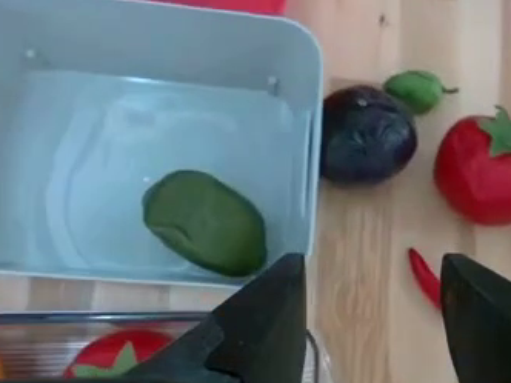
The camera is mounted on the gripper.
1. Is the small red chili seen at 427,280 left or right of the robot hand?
For the small red chili seen at 427,280, it's right.
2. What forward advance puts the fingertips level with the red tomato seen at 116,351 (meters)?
Approx. 0.104 m.
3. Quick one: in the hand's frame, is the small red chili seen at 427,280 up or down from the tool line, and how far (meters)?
For the arm to point straight at the small red chili seen at 427,280, its up/down shift in the gripper frame is 0.102 m down.
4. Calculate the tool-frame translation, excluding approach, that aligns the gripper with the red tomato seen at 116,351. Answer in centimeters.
To line the gripper up with the red tomato seen at 116,351 in its own frame, it should move 11.4 cm left and 10.0 cm down.
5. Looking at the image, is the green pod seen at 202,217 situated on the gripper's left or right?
Hmm, left.
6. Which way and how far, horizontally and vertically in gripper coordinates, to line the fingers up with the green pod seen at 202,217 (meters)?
To line the gripper up with the green pod seen at 202,217 in its own frame, it should move 0.076 m left and 0.045 m down.
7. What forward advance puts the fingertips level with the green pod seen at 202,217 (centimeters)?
14.3 cm or so.
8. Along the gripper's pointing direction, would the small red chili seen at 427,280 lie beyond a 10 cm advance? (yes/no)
Yes
